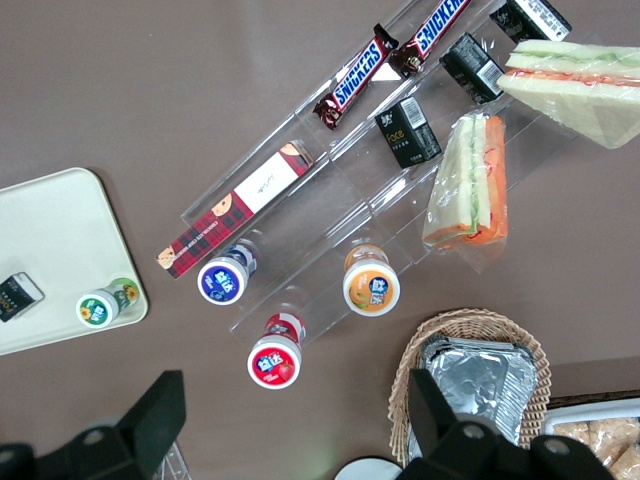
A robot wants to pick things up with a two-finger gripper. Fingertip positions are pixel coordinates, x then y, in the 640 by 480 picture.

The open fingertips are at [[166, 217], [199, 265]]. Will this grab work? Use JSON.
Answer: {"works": false, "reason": "off_balance"}

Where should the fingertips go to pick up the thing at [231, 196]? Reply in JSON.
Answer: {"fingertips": [[221, 192], [252, 228]]}

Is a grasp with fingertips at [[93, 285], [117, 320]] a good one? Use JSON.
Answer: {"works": true}

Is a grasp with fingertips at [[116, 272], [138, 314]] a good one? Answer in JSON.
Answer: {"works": false, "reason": "slips"}

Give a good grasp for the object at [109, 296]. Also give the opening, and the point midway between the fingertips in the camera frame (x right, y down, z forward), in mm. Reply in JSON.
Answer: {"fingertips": [[99, 276], [118, 327]], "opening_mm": 87, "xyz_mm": [-333, 96, 591]}

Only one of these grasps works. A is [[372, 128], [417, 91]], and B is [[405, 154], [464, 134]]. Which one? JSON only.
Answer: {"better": "A", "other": "blocked"}

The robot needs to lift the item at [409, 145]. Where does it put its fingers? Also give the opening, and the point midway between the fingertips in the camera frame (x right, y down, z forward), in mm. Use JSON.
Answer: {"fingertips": [[372, 129], [431, 108]], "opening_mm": 71, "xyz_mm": [89, -141, 445]}

